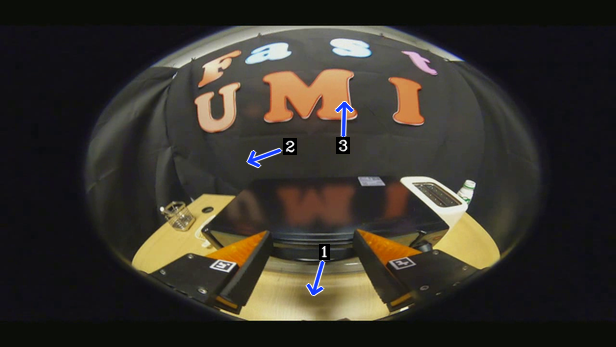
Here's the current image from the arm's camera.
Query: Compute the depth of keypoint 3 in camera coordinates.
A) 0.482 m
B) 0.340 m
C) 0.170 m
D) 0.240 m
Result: A
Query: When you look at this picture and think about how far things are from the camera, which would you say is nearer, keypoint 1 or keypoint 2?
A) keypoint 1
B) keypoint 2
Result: A
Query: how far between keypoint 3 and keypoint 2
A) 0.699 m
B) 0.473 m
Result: B
